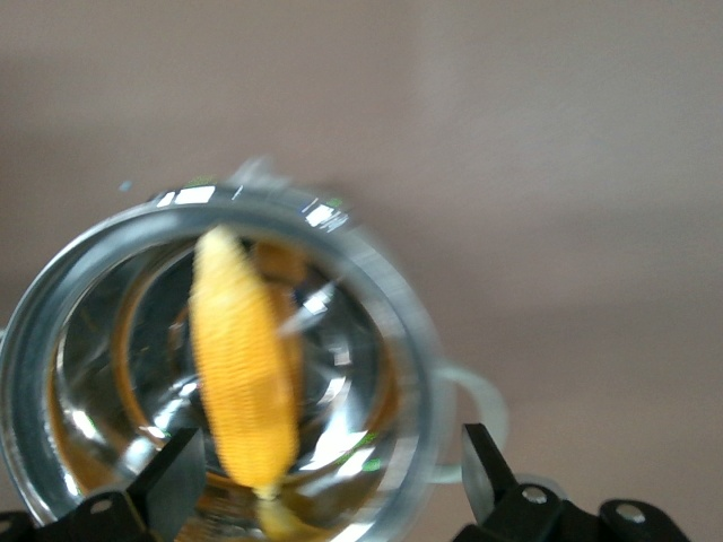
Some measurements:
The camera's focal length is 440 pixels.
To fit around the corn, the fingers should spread 5 cm.
